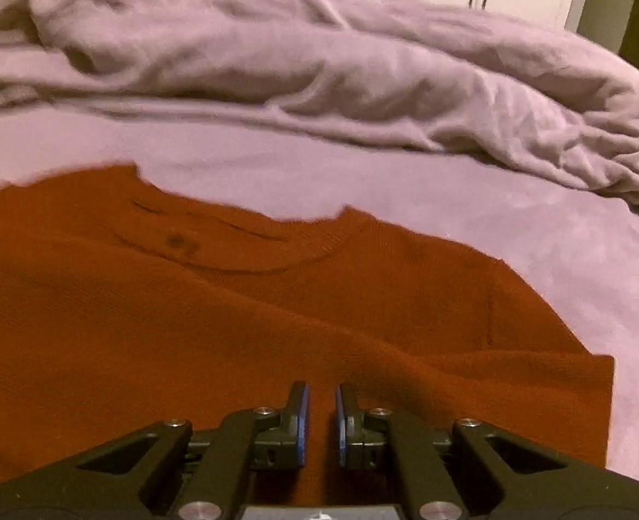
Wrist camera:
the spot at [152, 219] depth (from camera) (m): 0.249
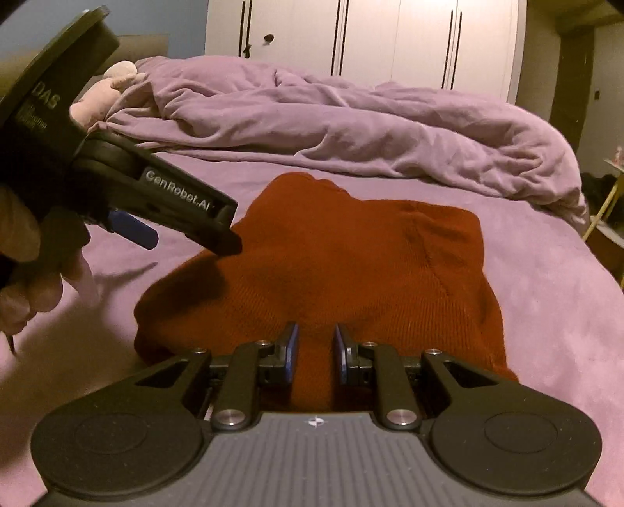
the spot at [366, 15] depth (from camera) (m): 1.488
